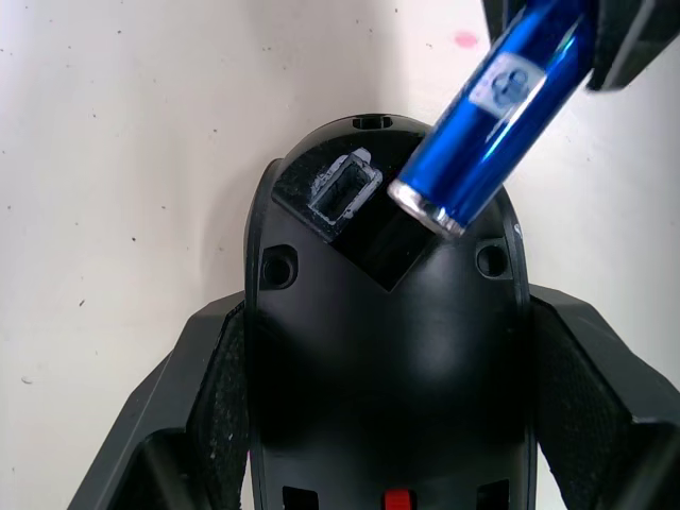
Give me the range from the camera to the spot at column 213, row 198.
Looks like 4 in.
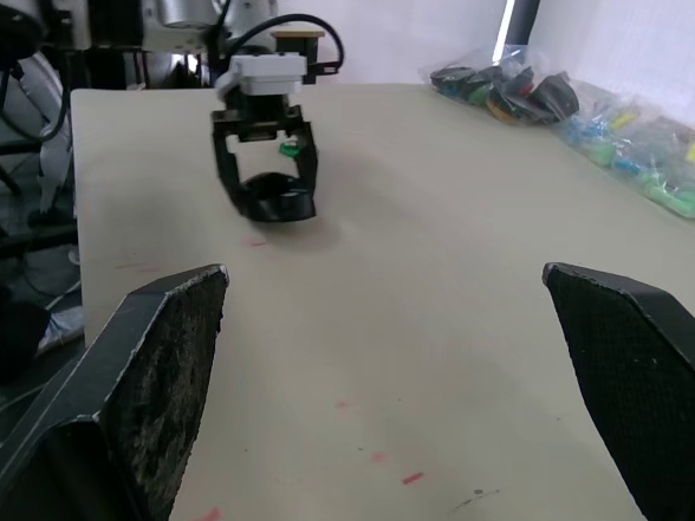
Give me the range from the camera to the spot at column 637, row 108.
Looks like 27 in.
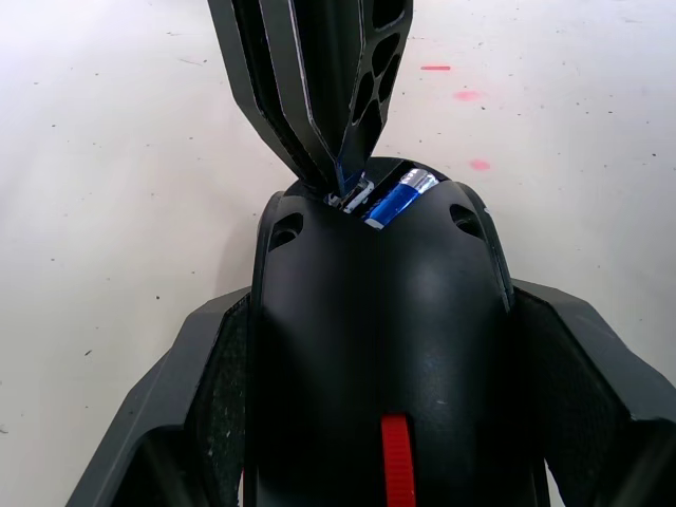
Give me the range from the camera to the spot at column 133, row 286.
Looks like 5 in.
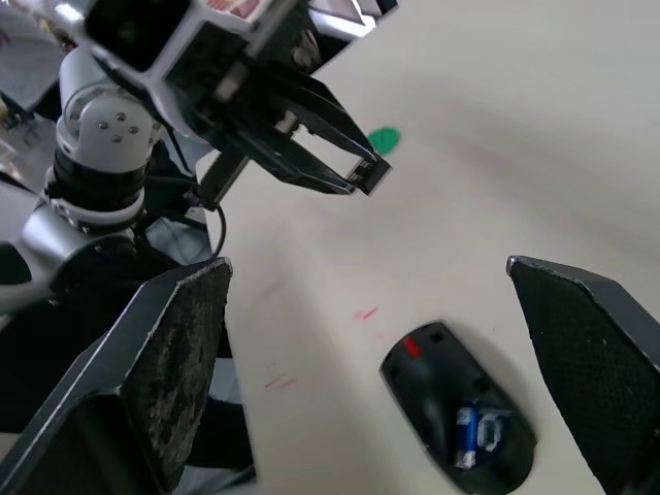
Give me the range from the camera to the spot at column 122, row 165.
Looks like 11 in.
